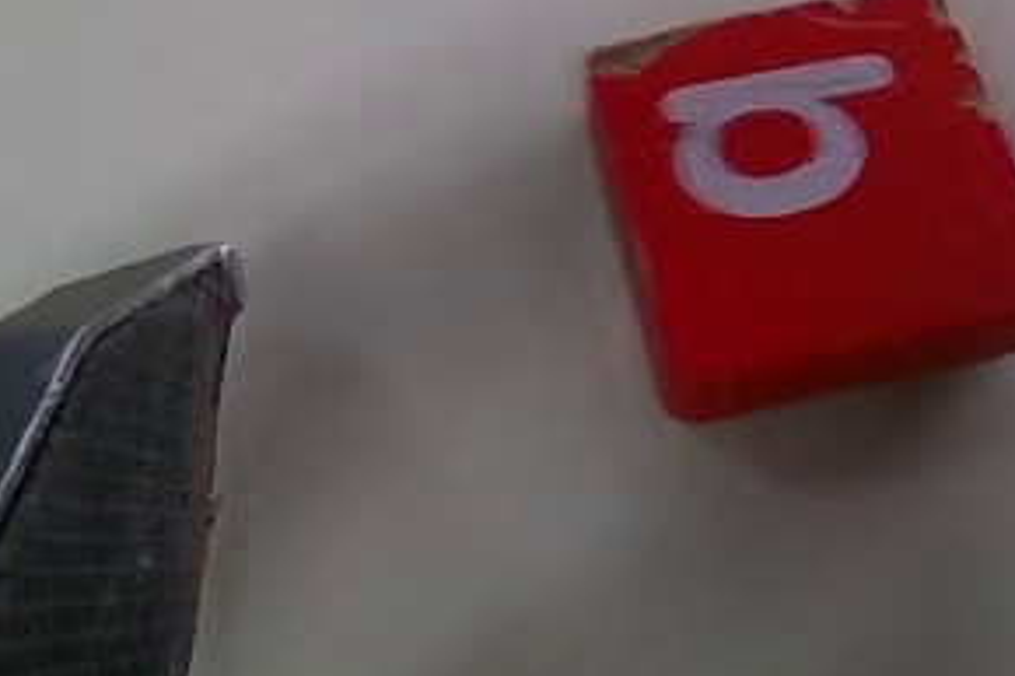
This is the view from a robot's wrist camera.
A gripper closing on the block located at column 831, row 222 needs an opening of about 30 mm.
